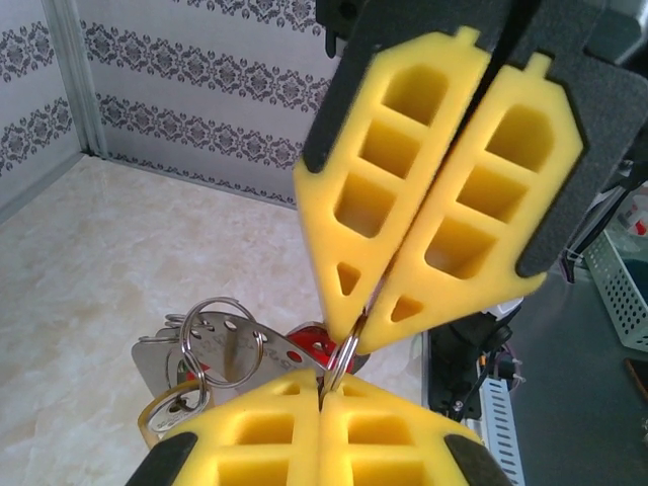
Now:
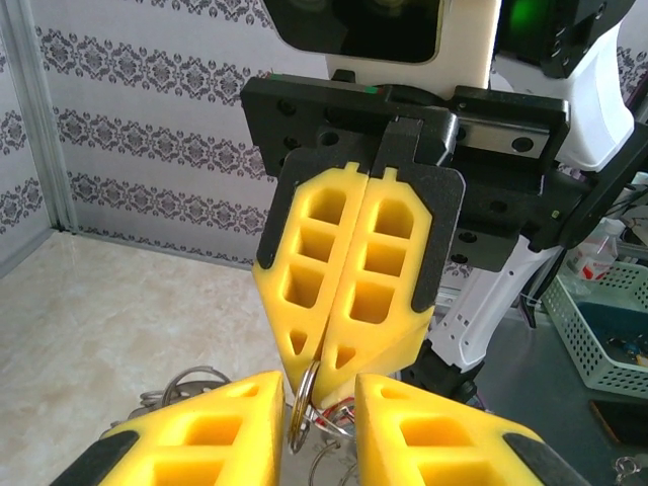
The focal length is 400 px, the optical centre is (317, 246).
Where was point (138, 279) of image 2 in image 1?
[166, 207]
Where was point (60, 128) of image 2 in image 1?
[87, 44]
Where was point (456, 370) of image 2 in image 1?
[491, 317]
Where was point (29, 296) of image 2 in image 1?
[61, 216]
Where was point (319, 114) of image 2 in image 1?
moved
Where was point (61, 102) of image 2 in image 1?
[88, 15]
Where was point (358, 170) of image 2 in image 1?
moved
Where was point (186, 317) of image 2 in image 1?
[213, 246]
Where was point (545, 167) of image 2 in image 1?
moved
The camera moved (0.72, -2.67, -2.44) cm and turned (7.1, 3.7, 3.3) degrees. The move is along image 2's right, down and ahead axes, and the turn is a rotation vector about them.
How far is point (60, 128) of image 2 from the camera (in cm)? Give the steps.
Same point in image 1: (87, 44)
Lens distortion: small
With the camera's turn undone = (87, 44) rotated by (-7.1, -3.7, -3.3) degrees = (54, 110)
Shift in y = 110 - 128 = -18 px
Pixels from centre = 110 - 246 = -136 px
Depth = (focal length · move down - pixels from centre · move ahead) / shift = (400 · (-2.67) - (-136) · (-2.44)) / (-18) = (-1068 - 331.84) / (-18) = -1399.84 / (-18) = 77.8 cm
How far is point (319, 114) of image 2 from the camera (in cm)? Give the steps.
Same point in image 1: it moved, so can't triangulate
Estimated depth ≈ 12.9 cm
